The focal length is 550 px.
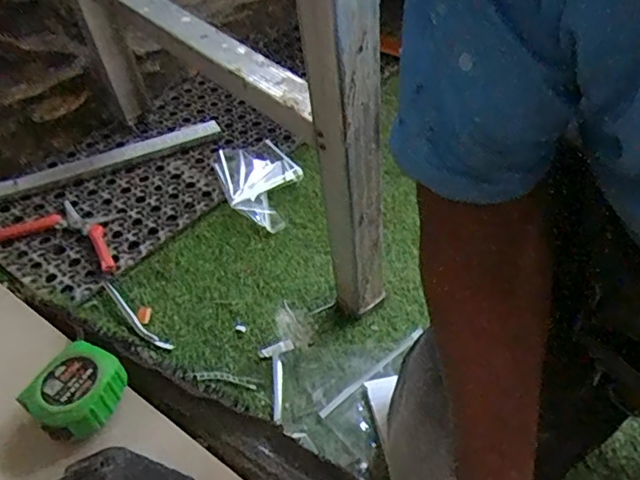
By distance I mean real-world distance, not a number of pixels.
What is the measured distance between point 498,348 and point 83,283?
55.9cm

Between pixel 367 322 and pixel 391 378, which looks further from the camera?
pixel 367 322

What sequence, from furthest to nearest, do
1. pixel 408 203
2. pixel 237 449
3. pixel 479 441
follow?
1. pixel 408 203
2. pixel 237 449
3. pixel 479 441

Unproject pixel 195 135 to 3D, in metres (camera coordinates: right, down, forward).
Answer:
(-0.224, -0.189, 0.985)

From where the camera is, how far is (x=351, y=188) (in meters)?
0.54

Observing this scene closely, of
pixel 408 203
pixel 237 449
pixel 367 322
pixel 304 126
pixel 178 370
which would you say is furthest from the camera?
pixel 304 126

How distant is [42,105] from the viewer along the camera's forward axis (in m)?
0.89

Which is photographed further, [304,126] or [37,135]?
[304,126]

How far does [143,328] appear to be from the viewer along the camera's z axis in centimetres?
70.5

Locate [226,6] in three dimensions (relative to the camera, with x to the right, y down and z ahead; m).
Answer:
(-0.241, -0.602, 1.405)

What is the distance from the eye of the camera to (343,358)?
68.0 cm

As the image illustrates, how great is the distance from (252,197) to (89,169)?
28.3 cm

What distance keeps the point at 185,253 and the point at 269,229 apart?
13.2 cm

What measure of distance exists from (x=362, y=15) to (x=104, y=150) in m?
0.66

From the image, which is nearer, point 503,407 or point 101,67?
point 503,407

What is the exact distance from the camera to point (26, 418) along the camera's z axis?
0.51m

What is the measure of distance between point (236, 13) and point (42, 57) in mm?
635

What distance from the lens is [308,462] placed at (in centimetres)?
55.0

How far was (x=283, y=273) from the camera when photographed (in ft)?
2.58

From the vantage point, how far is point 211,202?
33.93 inches

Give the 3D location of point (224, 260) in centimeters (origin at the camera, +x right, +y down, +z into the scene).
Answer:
(-13.9, 3.0, 80.1)

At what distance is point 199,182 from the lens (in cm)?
89.9

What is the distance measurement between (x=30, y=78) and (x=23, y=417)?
2.020 ft
